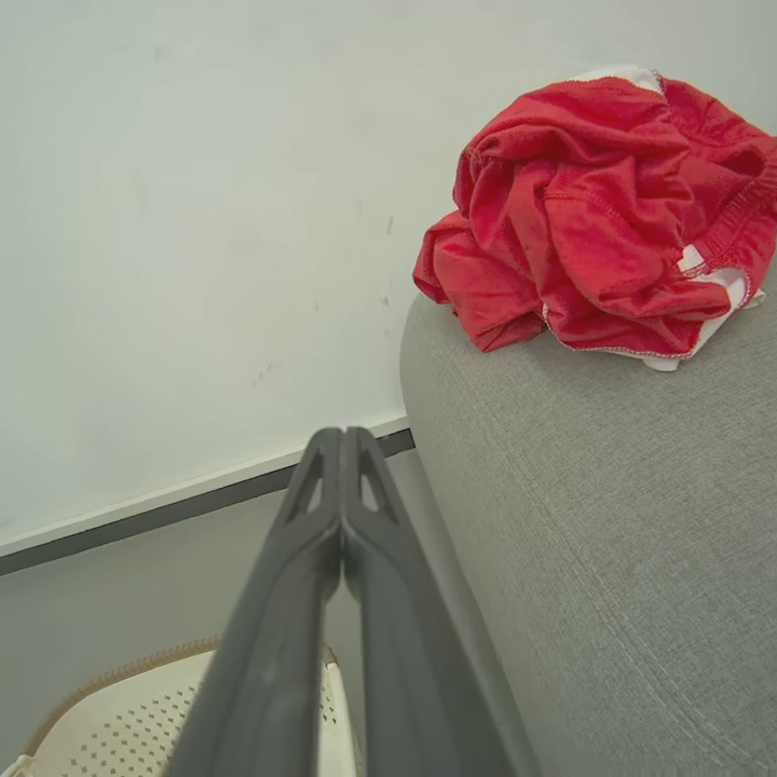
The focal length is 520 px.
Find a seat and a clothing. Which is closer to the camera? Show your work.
Seat: at (750, 487), depth ~ 22.9 cm
Clothing: at (611, 215), depth ~ 26.9 cm
Comparison: 22.9 < 26.9
Closer to the camera: seat
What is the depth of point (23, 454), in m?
0.764
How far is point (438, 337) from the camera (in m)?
0.454
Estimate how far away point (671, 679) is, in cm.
20.8
